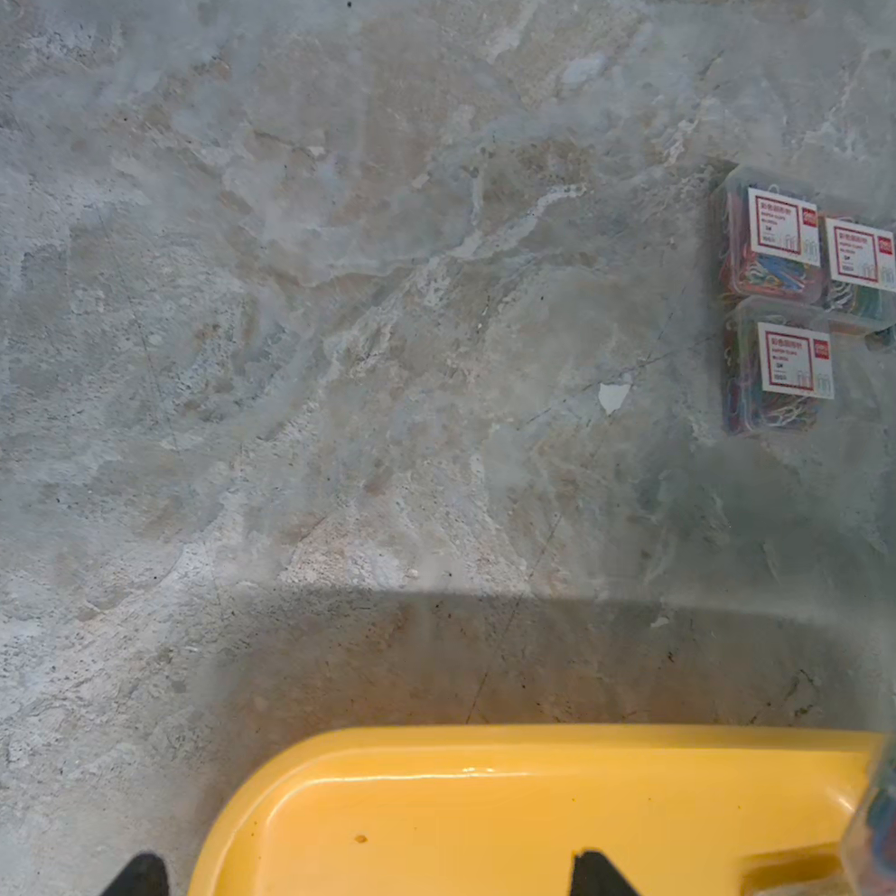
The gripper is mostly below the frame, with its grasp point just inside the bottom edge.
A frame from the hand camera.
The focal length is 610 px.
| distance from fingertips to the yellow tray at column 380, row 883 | 6.9 inches |
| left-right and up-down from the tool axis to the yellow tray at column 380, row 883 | 0.2 inches right, then 5.7 inches down |
